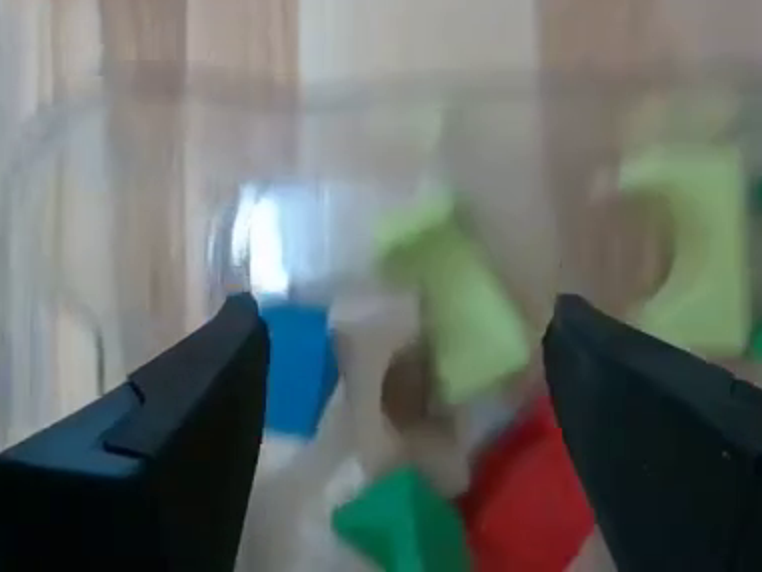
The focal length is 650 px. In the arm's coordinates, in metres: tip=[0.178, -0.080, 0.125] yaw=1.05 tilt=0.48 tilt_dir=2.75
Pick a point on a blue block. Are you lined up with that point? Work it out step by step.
Blue block: at (305, 365)
Going straight down, the gripper lands at: (399, 319)
Error right in the picture ~ -0.026 m
Error up in the picture ~ -0.013 m
Picture right, in the arm's axes = (cos(yaw), sin(yaw)) = (cos(1.05), sin(1.05)) = (0.498, 0.867)
Picture up, in the arm's axes = (-sin(yaw), cos(yaw)) = (-0.867, 0.498)
Move = error right * picture right + error up * picture up = -0.026 * (0.498, 0.867) + (-0.013) * (-0.867, 0.498) = (-0.002, -0.029) m
New position = tip + move = (0.178, -0.080) + (-0.002, -0.029) = (0.176, -0.109) m
Length of the move = sqrt((-0.002)**2 + (-0.029)**2) = 0.029 m
Lined up (within 0.02 m)? 0.029 >= 0.02, so no
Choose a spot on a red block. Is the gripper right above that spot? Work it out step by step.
Red block: at (523, 505)
Going straight down, the gripper lands at: (399, 319)
Error right in the picture ~ 0.035 m
Error up in the picture ~ -0.054 m
Picture right, in the arm's axes = (cos(yaw), sin(yaw)) = (cos(1.05), sin(1.05)) = (0.498, 0.867)
Picture up, in the arm's axes = (-sin(yaw), cos(yaw)) = (-0.867, 0.498)
Move = error right * picture right + error up * picture up = 0.035 * (0.498, 0.867) + (-0.054) * (-0.867, 0.498) = (0.064, 0.003) m
New position = tip + move = (0.178, -0.080) + (0.064, 0.003) = (0.242, -0.077) m
Length of the move = sqrt(0.064**2 + 0.003**2) = 0.064 m
Lined up (within 0.02 m)? 0.064 >= 0.02, so no
